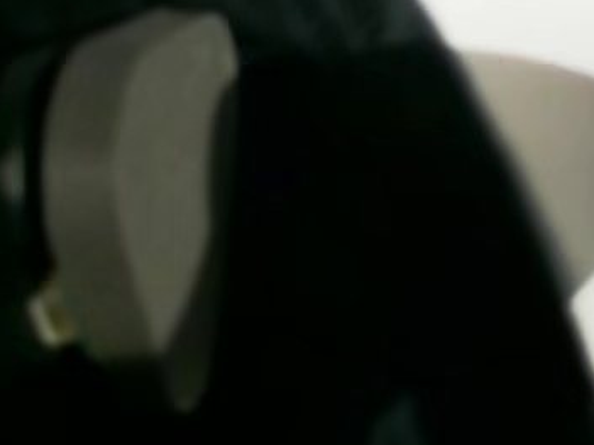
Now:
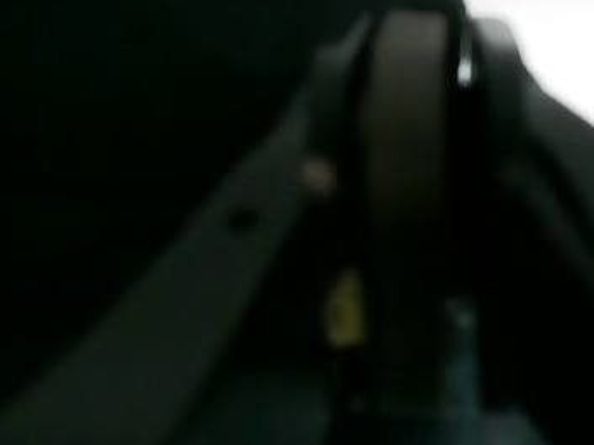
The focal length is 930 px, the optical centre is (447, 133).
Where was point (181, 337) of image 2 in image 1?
on the gripper
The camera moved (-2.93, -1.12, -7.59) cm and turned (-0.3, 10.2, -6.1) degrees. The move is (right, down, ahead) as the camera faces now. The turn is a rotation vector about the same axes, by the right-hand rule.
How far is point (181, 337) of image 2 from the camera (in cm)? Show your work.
Match in image 1: it moves with the camera, so can't triangulate
Depth by eye ≈ 6.8 cm
